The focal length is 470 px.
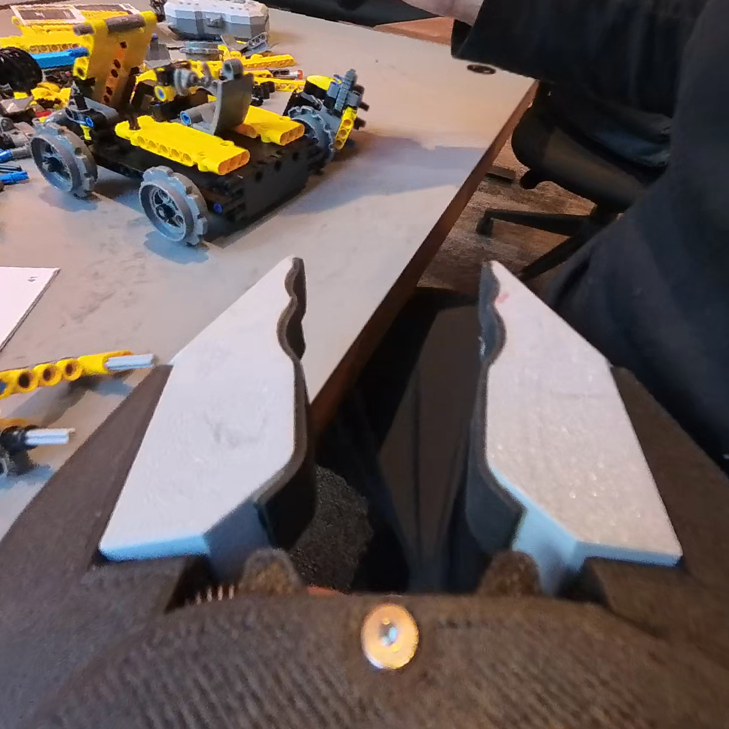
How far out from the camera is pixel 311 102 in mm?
317

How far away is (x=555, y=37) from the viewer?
271 mm

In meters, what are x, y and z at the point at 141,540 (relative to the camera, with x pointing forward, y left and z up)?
(0.068, 0.029, -0.022)

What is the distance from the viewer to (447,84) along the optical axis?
45.4 cm

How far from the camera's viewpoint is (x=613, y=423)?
0.079 meters

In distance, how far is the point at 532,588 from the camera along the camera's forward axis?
60 millimetres

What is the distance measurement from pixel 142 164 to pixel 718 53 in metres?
0.267

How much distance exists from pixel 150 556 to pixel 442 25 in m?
0.749

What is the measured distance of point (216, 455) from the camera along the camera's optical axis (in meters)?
0.078

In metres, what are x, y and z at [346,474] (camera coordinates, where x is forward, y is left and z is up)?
(0.254, 0.008, -0.054)

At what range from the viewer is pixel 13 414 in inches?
6.89

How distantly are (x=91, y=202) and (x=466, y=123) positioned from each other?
0.297m

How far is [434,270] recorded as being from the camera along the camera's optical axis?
1319mm

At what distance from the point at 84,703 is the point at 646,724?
0.053m

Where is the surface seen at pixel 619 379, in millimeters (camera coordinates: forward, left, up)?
(87, -48, -2)

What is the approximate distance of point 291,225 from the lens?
0.864 feet
